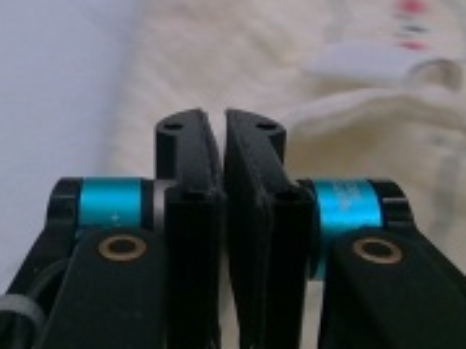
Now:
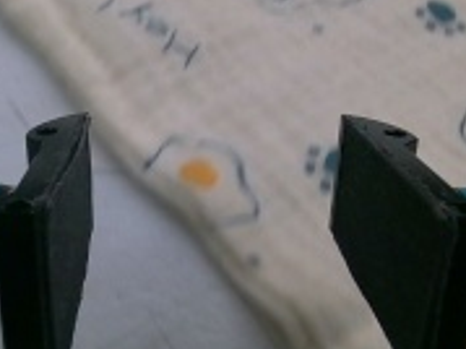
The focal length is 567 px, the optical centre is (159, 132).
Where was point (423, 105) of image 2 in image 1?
hidden
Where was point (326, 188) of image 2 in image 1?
out of view
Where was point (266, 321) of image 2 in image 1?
out of view
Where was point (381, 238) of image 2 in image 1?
on the gripper
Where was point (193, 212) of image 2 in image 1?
out of view
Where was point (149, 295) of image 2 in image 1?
out of view
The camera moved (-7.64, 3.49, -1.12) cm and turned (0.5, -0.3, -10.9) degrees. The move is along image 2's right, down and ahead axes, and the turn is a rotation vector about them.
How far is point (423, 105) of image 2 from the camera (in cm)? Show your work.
Match in image 1: hidden, so can't triangulate
Estimated depth: about 16.9 cm
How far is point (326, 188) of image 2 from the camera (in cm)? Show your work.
Match in image 1: out of view, so can't triangulate
Estimated depth: about 14.7 cm
